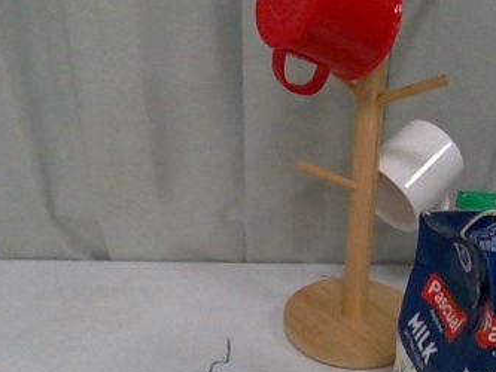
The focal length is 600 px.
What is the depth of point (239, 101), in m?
0.52
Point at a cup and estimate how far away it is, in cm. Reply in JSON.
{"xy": [326, 6], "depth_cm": 34.0}
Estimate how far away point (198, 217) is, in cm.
58.9
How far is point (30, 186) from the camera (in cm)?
56.0
